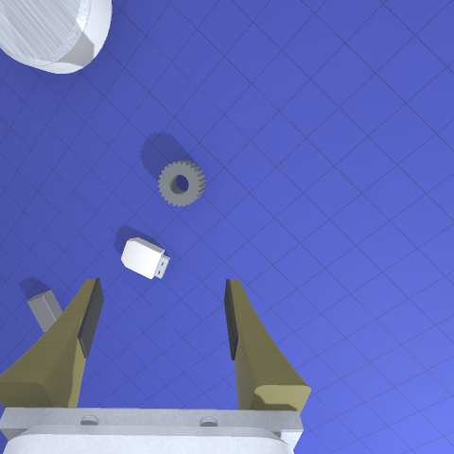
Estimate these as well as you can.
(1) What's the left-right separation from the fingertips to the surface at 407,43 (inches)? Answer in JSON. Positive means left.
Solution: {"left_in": -5.4}
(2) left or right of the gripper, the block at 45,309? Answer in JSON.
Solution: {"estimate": "left"}
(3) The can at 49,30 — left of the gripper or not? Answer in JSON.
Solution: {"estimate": true}
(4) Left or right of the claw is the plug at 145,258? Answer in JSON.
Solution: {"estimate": "left"}
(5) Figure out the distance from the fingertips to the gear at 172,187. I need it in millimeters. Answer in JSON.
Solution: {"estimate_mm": 102}
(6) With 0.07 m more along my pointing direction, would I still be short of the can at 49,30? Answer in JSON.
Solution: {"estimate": true}
